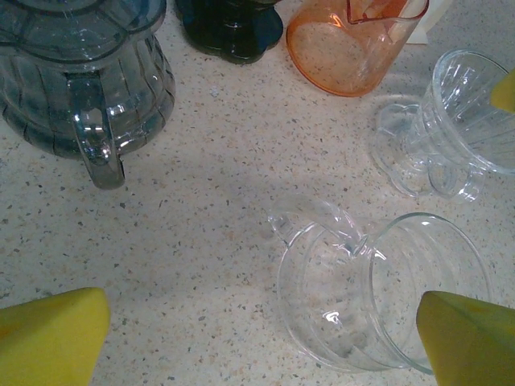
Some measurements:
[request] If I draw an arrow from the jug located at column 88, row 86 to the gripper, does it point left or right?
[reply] right
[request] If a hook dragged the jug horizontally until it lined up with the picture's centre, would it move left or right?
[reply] right
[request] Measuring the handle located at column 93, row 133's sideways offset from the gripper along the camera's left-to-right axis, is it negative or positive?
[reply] negative
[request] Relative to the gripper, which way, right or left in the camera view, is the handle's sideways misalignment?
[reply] left
